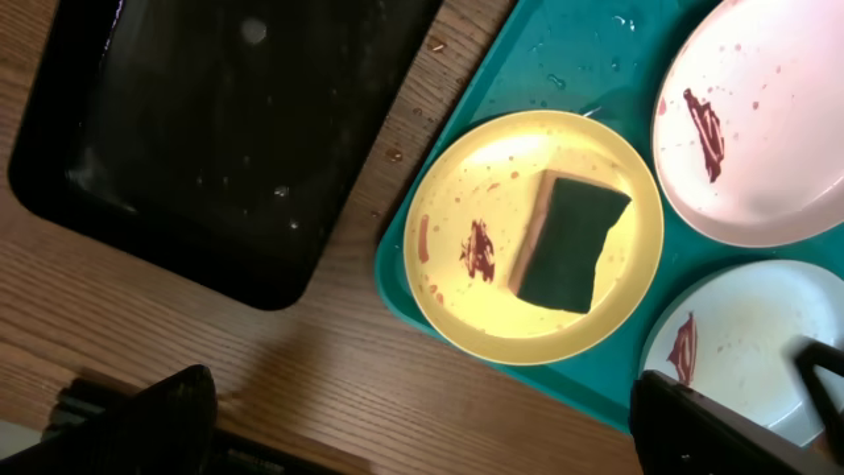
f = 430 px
Could you estimate how far the black tray located at (209, 106) is from the camera? Round it.

About 28 cm

If the end effector should aim straight at the black tray located at (209, 106), what in-plane move is needed? Round it.

14 cm to the left and 3 cm up

In this wrist-cam shot, is the sponge located at (578, 210) on the left or the right side of the fingers?

Right

Question for the scene: gripper goes 40 cm ahead in its facing direction — is the sponge located at (578, 210) still beyond it?

No

